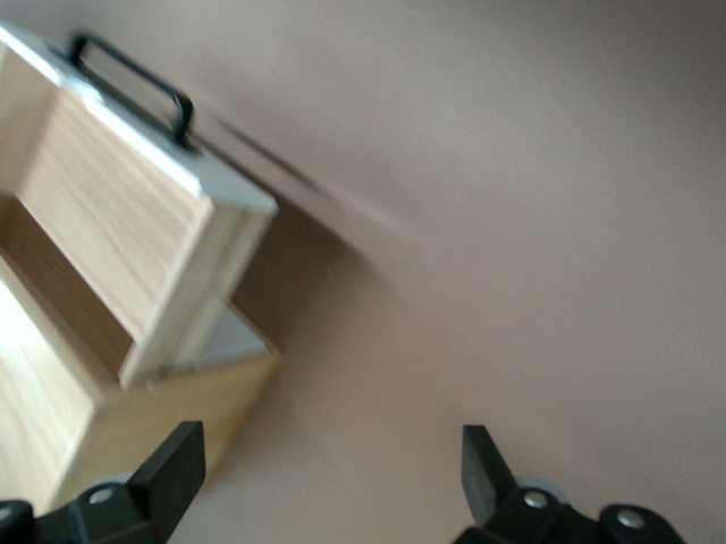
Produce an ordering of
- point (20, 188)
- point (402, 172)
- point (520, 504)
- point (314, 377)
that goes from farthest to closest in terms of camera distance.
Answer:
point (20, 188) > point (314, 377) > point (402, 172) > point (520, 504)

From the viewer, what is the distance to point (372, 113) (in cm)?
41.8

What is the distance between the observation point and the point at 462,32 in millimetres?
378

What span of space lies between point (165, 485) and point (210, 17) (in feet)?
1.804

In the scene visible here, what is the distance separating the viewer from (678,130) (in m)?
0.309

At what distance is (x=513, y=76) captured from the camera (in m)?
0.359

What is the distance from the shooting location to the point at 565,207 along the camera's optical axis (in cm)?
34.4

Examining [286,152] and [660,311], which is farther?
[286,152]

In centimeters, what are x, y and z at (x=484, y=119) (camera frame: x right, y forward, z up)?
(10.1, 37.1, 13.1)

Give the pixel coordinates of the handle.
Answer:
(136,81)

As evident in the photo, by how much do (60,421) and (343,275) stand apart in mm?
256

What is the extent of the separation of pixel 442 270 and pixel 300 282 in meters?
0.155

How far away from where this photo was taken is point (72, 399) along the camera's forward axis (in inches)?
11.98

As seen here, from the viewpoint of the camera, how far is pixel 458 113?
381 mm

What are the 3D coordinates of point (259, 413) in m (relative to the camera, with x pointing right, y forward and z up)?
(-0.120, 0.493, -0.157)

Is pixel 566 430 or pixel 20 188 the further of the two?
pixel 20 188

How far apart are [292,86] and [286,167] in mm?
85

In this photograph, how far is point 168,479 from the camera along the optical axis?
0.396 feet
